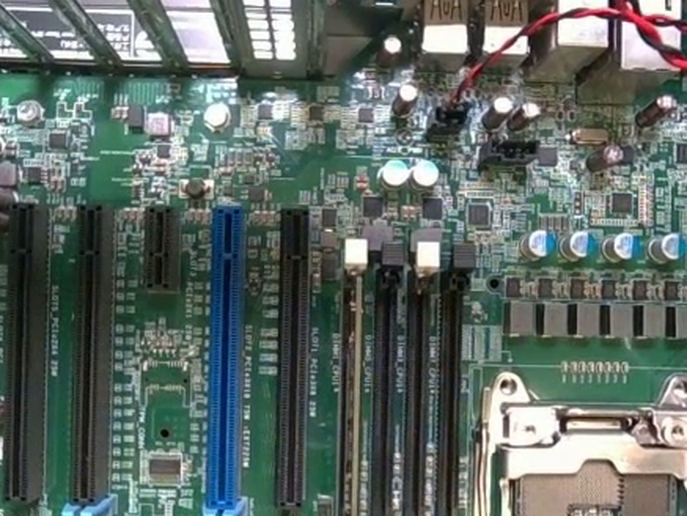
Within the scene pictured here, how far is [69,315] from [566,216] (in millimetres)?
162

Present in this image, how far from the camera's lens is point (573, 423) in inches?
7.67

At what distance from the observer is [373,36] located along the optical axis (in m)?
0.20

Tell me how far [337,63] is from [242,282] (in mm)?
77

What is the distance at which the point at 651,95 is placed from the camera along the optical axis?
0.21 m

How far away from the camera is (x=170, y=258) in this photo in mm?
188

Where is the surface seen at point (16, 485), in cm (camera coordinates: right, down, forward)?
(-10.0, 6.9, 18.0)

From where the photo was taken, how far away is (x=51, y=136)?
0.20 metres

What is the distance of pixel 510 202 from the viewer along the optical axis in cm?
20.3

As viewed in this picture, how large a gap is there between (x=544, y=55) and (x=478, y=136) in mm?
30

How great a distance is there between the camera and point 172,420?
0.625 feet

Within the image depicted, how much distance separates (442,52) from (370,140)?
0.03 m

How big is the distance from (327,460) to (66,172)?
0.12 meters

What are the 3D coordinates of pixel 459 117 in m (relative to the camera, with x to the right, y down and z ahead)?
(0.035, -0.042, 0.189)

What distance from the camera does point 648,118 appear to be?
7.98 inches

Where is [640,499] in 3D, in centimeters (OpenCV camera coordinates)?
(9.5, 7.7, 19.3)

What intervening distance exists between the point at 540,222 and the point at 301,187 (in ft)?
0.26

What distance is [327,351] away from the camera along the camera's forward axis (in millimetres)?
195
